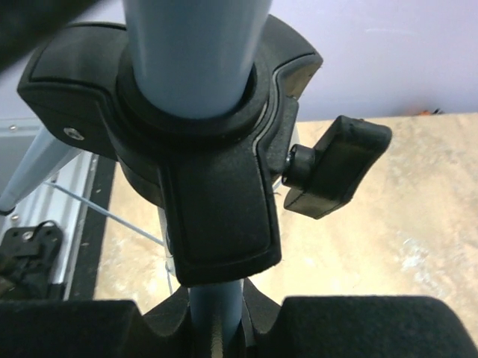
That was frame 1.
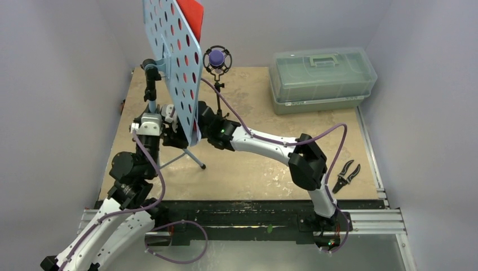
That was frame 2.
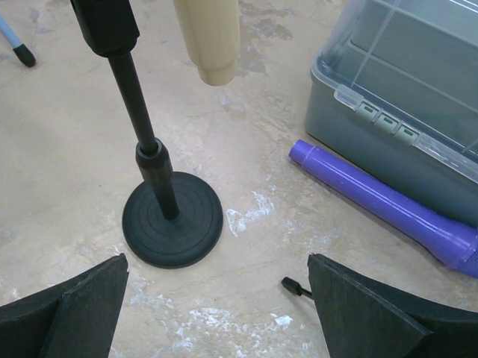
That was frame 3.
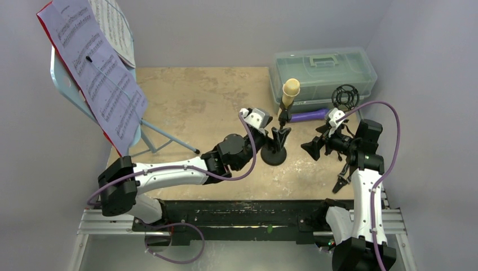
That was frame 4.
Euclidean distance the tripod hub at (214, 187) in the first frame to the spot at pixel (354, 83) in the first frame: 45.7 cm
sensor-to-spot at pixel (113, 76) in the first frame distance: 6.4 cm
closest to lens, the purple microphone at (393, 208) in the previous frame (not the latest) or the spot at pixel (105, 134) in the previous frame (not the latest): The purple microphone at (393, 208) in the previous frame (not the latest)
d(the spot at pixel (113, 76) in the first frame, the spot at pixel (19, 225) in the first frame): 40.4 cm
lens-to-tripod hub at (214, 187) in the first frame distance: 5.9 cm
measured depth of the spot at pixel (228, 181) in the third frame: 38.6 cm
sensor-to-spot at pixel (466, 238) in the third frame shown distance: 32.1 cm
